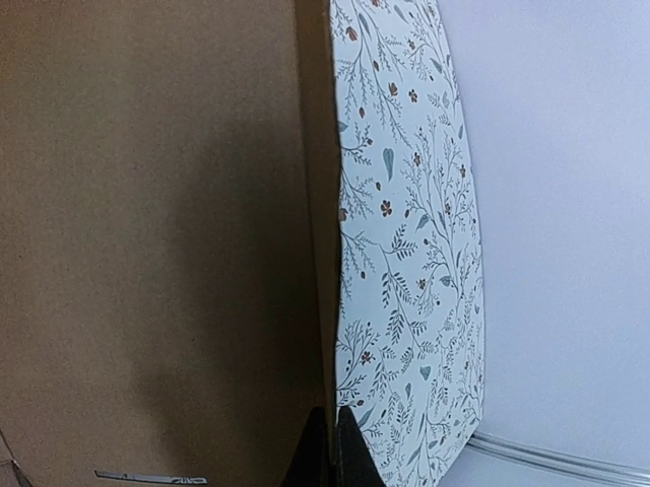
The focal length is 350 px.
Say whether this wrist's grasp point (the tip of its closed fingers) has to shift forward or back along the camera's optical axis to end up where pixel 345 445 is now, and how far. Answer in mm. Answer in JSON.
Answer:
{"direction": "back", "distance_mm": 19}

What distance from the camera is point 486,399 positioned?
0.578m

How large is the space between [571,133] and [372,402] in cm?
41.2

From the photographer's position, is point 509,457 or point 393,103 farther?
point 509,457

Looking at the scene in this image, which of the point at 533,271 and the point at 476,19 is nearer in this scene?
the point at 476,19

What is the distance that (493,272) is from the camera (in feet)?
1.663

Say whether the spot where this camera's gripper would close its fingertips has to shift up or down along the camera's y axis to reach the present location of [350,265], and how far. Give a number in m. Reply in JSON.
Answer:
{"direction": "up", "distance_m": 0.033}

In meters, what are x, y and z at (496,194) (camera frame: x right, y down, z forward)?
(0.250, -0.070, 0.467)

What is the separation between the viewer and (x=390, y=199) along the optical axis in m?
0.329

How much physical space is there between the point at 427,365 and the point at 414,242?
0.526ft

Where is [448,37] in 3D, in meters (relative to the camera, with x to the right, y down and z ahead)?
(0.180, -0.303, 0.430)

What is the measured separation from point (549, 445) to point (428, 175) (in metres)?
0.581

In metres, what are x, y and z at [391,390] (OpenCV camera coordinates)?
(0.070, 0.161, 0.348)

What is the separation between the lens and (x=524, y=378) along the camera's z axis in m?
0.510

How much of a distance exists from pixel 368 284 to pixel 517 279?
30.9 centimetres

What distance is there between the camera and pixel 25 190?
0.387 feet

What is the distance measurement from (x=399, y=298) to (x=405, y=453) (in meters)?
0.220

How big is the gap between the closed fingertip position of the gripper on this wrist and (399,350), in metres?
0.278

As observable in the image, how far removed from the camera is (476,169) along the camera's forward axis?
47.6 cm

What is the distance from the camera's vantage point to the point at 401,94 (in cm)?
34.3

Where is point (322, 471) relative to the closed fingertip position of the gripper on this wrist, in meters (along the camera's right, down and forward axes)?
(-0.002, -0.003, -0.029)

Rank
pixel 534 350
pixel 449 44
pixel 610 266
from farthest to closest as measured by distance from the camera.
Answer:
pixel 534 350, pixel 449 44, pixel 610 266

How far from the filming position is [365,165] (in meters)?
0.302

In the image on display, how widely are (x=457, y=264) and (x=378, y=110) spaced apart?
0.240 meters

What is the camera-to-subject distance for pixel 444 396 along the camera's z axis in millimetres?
449

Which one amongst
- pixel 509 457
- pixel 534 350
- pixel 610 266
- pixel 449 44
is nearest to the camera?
pixel 610 266

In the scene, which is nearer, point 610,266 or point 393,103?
point 393,103
